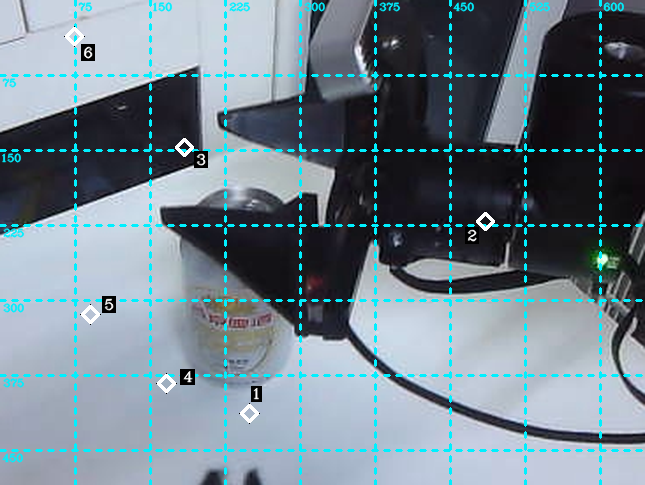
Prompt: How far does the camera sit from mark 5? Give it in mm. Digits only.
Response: 520

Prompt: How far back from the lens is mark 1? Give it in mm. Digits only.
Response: 482

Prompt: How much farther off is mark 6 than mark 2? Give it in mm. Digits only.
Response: 200

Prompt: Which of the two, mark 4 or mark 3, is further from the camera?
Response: mark 3

